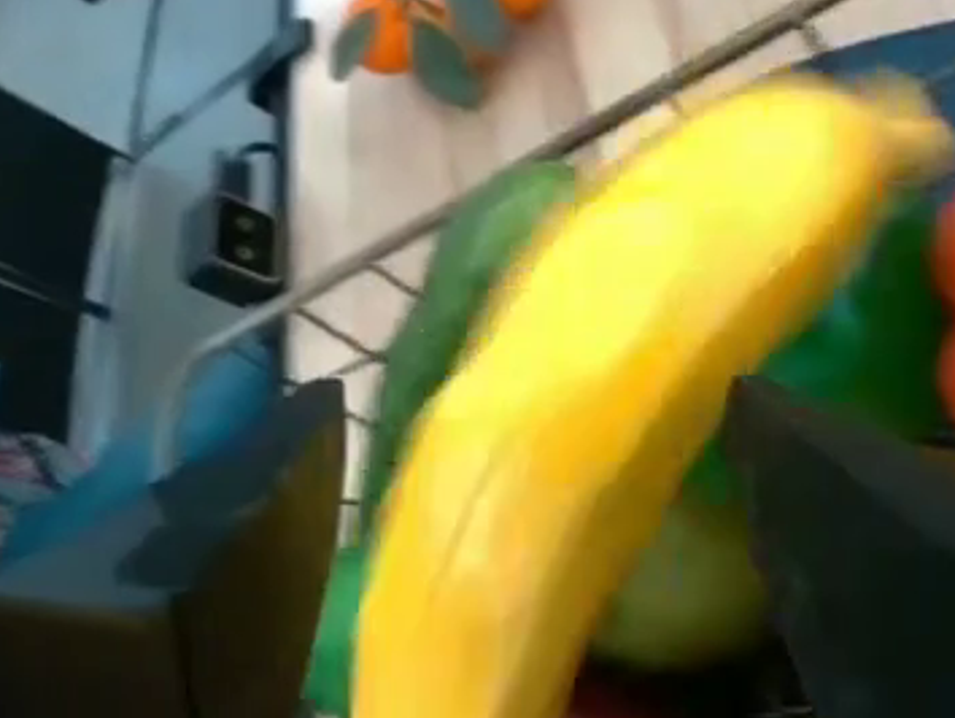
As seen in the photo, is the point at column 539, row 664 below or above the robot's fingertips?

below

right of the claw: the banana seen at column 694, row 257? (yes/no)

yes

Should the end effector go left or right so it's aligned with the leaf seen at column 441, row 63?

left

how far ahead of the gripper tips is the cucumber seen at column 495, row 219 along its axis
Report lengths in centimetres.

6.9

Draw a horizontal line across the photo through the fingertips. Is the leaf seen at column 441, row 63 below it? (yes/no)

no

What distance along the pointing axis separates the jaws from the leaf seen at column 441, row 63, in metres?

0.306

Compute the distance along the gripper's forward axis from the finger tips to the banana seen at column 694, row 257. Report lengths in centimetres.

1.0

